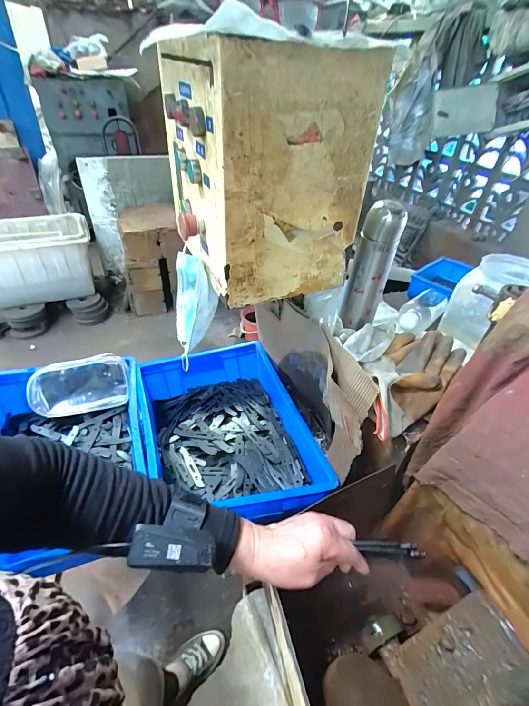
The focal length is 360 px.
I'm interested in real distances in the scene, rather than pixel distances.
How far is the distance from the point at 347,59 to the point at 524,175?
2519 mm

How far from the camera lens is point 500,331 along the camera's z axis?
1.402 feet

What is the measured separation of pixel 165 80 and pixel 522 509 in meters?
0.686

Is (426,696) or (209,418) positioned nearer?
(426,696)

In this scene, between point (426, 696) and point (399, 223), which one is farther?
point (399, 223)

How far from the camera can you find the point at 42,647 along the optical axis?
18.3cm

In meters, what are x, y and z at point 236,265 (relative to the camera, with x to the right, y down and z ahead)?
(-0.037, -0.115, 0.472)

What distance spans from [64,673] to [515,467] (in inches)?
16.21

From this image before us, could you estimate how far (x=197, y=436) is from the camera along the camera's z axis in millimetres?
749

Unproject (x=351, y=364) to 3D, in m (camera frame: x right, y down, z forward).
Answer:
(0.134, 0.018, 0.546)

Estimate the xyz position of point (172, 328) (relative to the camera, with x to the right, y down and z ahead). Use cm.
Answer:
(-55.1, -14.2, 212.8)

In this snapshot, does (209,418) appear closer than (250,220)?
No

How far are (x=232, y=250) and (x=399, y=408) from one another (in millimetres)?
325

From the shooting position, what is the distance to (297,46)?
0.352 meters

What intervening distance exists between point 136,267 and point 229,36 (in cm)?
180.1

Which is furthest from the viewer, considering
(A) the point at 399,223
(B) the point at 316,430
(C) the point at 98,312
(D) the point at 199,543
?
(C) the point at 98,312

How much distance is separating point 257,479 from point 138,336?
166.1cm

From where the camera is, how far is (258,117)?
1.240 ft

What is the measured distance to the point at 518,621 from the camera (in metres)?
0.355

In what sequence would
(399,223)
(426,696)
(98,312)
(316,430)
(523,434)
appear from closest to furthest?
(523,434)
(426,696)
(399,223)
(316,430)
(98,312)

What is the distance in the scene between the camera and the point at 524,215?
2318mm

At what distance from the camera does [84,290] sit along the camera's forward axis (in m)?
2.126

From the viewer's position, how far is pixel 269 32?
322 millimetres
